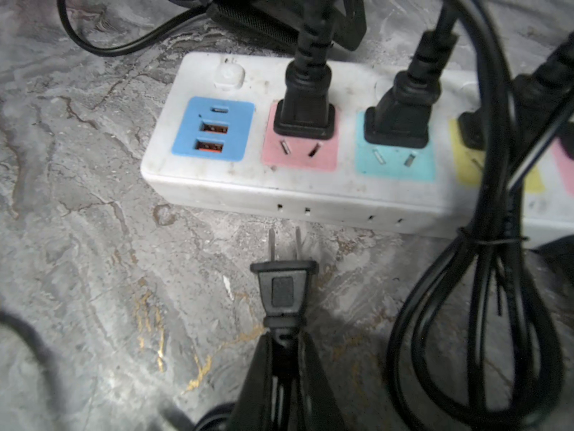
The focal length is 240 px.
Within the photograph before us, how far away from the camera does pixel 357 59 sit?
172 mm

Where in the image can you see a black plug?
[283,287]

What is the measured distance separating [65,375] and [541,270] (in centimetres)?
22.4

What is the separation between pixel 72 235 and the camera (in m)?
0.129

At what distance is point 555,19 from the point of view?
0.182m

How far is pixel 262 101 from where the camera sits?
12.0cm

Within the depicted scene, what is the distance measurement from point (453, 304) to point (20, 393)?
195 millimetres

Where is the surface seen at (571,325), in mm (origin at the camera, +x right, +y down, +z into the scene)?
(127, 46, 109)

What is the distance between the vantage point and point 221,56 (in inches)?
5.19

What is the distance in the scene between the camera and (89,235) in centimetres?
12.9

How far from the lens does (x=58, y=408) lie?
102 mm

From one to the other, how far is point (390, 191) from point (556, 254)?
0.080 meters

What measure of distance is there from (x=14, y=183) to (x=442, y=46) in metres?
0.224

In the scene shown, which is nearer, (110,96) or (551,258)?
(551,258)

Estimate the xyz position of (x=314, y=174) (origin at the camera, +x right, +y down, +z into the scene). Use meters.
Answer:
(0.012, -0.017, 0.105)

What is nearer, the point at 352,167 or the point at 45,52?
the point at 352,167

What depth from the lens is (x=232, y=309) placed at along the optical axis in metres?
0.114

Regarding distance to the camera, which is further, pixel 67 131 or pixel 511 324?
pixel 67 131
